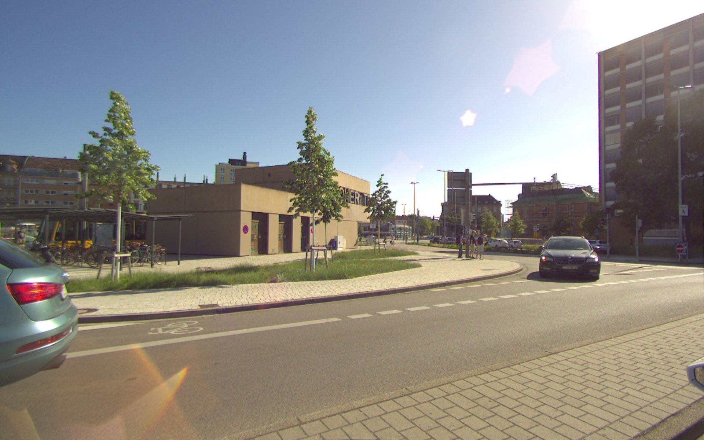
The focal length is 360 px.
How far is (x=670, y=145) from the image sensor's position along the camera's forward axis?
132 feet

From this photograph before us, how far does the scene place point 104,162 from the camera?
1060cm

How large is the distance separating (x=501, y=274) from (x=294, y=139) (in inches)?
357

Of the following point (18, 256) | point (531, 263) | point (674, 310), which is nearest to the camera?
point (18, 256)

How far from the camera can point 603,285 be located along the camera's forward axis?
394 inches

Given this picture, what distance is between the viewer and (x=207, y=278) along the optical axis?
453 inches

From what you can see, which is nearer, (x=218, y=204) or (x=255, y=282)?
(x=255, y=282)

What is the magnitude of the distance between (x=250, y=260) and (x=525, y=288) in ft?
49.0

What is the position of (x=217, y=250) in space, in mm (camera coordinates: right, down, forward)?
(-9051, 1804, 23798)

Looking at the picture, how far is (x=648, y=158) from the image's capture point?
43300 mm

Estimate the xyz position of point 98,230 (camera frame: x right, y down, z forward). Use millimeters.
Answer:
(-16615, 458, 23456)

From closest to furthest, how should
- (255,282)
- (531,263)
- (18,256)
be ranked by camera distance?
1. (18,256)
2. (255,282)
3. (531,263)

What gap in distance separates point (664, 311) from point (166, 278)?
12304 millimetres

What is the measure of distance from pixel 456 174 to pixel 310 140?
1572cm

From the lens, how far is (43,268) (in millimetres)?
2948

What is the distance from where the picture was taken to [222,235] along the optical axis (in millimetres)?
23618

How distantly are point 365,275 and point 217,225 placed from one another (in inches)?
590

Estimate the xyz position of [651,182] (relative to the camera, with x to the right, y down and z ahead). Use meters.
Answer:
(34.57, -4.50, 42.11)

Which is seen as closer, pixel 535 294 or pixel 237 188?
pixel 535 294

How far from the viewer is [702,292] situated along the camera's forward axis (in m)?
8.84

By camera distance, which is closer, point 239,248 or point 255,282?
point 255,282

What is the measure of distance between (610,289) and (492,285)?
2833 millimetres

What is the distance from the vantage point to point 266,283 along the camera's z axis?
10.2 metres
